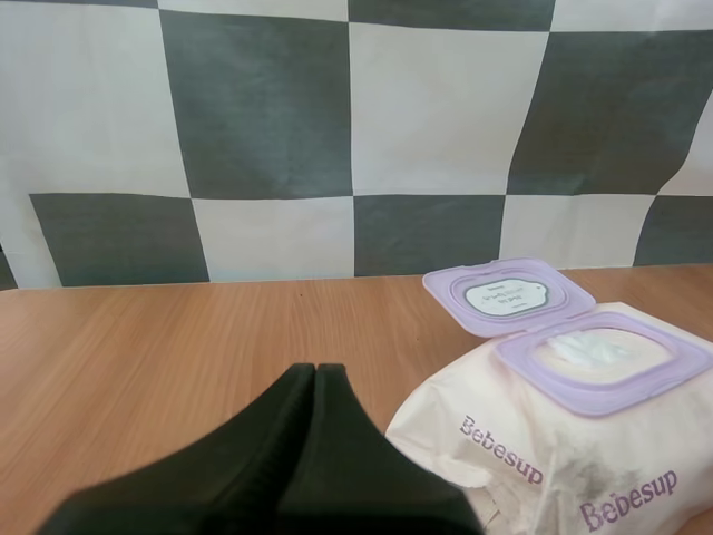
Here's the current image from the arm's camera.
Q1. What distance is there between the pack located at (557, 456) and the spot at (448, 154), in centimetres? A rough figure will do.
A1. 30 centimetres

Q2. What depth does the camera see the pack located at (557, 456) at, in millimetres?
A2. 177 millimetres

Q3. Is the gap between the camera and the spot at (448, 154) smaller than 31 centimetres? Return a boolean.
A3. false

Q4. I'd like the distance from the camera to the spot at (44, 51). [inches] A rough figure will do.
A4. 14 inches

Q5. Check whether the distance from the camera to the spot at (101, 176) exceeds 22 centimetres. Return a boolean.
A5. true

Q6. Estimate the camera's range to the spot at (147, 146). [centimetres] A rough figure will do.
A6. 39 centimetres

